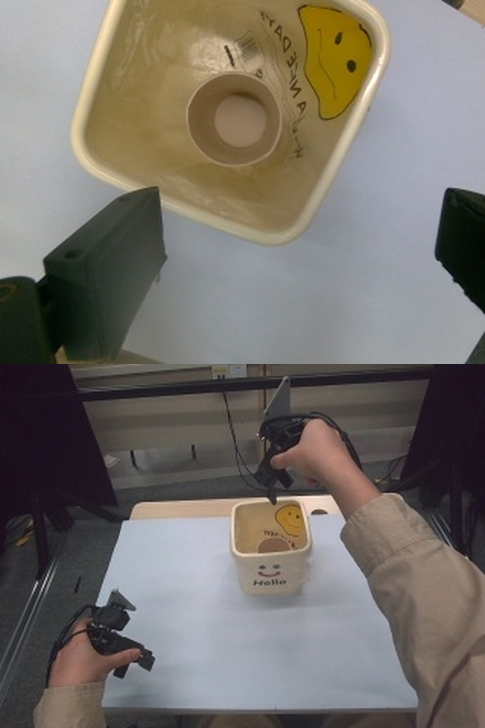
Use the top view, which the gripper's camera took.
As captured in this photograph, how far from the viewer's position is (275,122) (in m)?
0.31

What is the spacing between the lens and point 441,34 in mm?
310

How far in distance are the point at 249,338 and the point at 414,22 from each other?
1.268 feet

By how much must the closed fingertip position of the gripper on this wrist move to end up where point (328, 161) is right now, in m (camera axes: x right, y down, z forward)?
(0.035, -0.019, 0.088)

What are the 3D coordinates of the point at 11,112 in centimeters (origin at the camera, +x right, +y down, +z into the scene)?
(-22.3, -6.7, 33.7)

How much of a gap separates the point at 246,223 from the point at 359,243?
19.7 cm

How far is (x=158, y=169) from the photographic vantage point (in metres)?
0.25

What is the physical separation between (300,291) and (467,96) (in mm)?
277

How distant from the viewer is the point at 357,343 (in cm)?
38.8

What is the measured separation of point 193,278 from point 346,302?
17.9cm

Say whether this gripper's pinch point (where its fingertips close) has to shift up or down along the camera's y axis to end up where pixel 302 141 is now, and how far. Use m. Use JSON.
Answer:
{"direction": "up", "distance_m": 0.040}

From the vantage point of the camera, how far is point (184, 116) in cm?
32.6

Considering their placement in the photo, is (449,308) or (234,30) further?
(449,308)

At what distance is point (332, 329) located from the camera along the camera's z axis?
0.39 metres

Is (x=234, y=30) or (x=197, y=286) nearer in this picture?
(x=234, y=30)

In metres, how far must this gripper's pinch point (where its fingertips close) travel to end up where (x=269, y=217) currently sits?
0.12

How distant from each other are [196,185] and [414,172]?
0.24 metres

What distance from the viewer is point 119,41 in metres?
0.20

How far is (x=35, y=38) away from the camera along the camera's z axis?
0.32 m

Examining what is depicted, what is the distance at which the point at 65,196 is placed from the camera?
355 mm

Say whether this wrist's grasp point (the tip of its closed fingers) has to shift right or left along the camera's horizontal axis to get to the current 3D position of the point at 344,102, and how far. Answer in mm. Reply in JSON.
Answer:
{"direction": "right", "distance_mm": 49}

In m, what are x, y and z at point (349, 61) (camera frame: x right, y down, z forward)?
(0.071, -0.080, 0.213)

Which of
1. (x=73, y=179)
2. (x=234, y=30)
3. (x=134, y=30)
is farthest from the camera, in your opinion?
(x=73, y=179)

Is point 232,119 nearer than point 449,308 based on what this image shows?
Yes

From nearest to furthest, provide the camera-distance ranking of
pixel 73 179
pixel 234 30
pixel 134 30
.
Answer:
pixel 134 30 → pixel 234 30 → pixel 73 179

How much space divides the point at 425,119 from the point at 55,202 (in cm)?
39.4

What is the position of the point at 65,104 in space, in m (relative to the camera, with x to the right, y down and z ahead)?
(-0.171, -0.076, 0.335)
